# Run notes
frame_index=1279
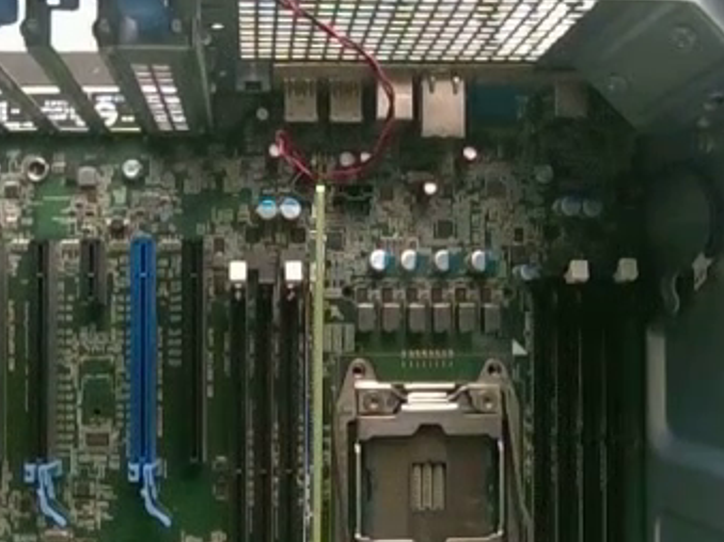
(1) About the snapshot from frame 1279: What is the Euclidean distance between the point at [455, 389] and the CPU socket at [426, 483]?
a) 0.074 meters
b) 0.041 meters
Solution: b) 0.041 meters
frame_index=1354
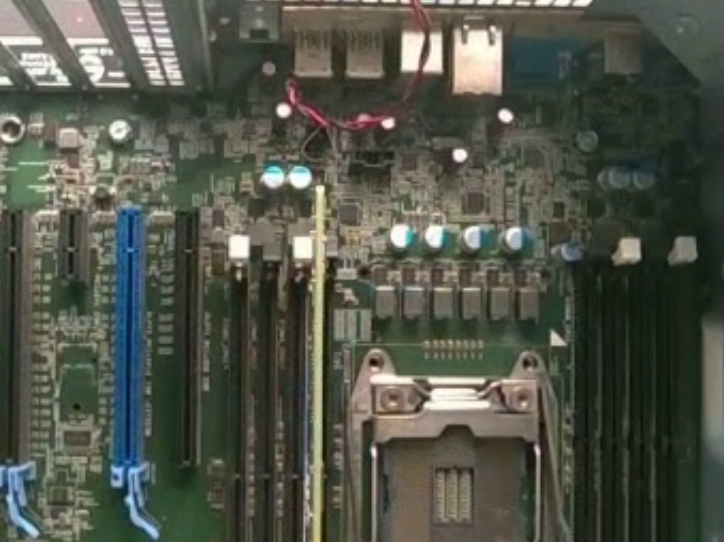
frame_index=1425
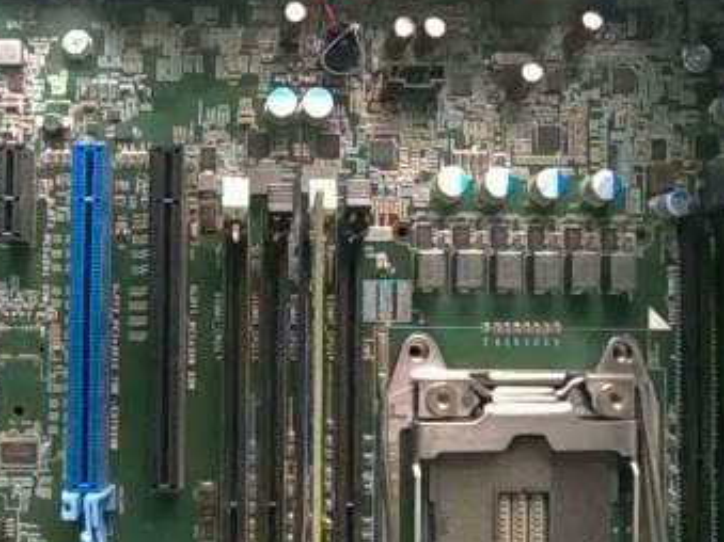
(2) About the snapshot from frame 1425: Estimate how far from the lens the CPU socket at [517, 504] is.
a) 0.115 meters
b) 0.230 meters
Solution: b) 0.230 meters
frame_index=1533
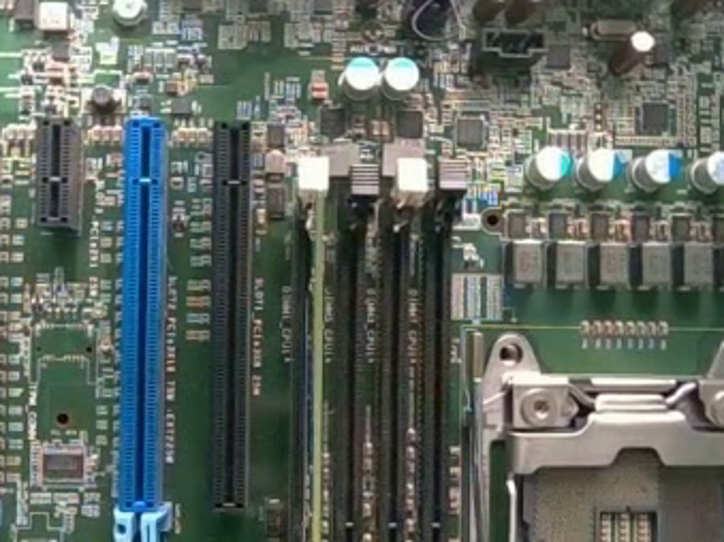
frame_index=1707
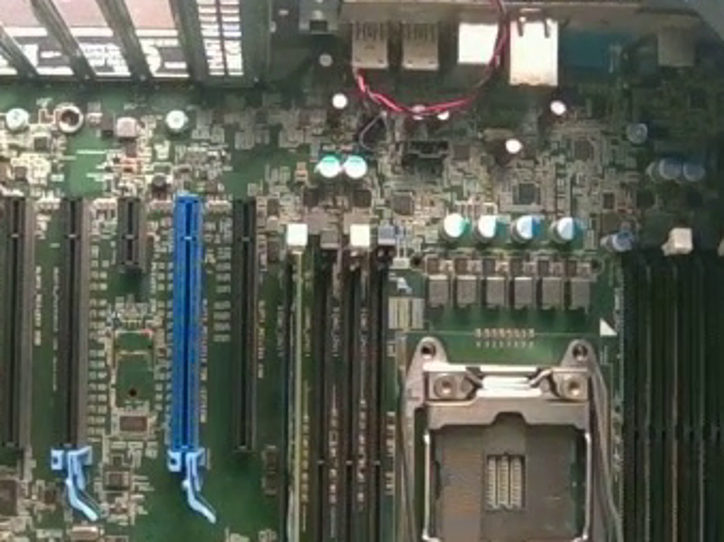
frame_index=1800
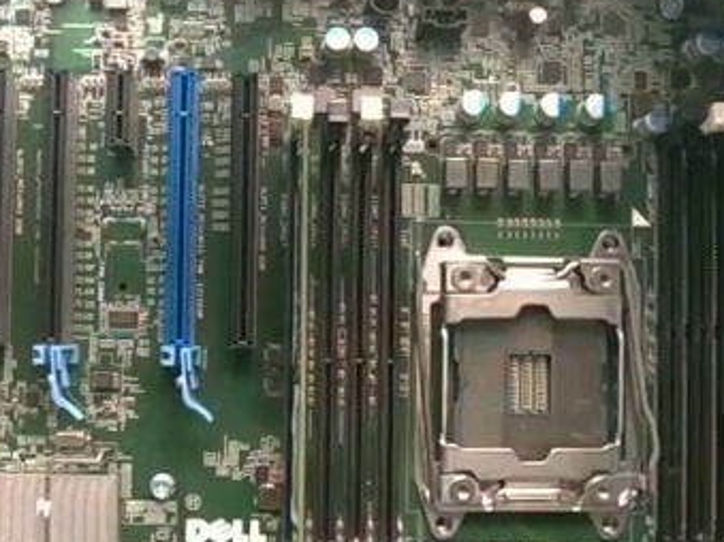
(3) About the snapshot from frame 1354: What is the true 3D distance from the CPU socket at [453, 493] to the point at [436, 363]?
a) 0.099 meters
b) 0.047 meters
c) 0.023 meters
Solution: b) 0.047 meters
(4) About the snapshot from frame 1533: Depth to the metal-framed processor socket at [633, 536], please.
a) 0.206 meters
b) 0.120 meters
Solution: a) 0.206 meters
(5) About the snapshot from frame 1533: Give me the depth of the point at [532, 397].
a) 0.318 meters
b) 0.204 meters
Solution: b) 0.204 meters
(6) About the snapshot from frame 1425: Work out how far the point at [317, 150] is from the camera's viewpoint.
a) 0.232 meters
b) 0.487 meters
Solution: a) 0.232 meters
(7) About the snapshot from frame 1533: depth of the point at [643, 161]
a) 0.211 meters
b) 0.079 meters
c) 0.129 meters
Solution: a) 0.211 meters
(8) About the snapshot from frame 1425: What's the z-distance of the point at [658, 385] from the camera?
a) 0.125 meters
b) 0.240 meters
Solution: b) 0.240 meters
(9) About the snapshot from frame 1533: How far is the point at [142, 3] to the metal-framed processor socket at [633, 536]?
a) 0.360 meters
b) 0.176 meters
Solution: b) 0.176 meters
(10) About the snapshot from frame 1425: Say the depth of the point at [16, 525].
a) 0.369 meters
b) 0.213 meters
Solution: b) 0.213 meters
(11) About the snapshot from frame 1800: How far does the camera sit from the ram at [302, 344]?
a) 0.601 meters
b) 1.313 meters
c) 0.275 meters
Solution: c) 0.275 meters
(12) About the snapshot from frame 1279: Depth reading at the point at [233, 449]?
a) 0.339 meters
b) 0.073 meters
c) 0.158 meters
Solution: a) 0.339 meters
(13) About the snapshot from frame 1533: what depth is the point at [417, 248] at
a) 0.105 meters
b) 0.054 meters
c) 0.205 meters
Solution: c) 0.205 meters
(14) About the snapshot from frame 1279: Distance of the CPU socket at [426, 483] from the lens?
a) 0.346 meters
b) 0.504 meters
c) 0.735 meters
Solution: a) 0.346 meters
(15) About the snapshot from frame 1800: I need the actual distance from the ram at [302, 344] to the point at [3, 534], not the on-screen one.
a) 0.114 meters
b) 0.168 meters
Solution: a) 0.114 meters
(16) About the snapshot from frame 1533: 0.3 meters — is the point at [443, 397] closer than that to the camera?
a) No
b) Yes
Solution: b) Yes
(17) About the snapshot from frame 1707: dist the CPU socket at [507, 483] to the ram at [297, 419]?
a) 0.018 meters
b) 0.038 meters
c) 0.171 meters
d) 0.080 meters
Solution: d) 0.080 meters
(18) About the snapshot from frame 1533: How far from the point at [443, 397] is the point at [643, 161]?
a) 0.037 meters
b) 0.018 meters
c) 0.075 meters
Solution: c) 0.075 meters
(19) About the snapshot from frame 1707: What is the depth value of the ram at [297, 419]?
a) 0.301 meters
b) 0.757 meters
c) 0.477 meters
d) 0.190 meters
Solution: a) 0.301 meters
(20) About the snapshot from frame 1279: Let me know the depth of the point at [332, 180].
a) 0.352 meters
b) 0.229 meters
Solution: a) 0.352 meters
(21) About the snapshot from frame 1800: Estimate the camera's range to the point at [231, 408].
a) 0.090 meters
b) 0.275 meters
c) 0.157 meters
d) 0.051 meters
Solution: b) 0.275 meters
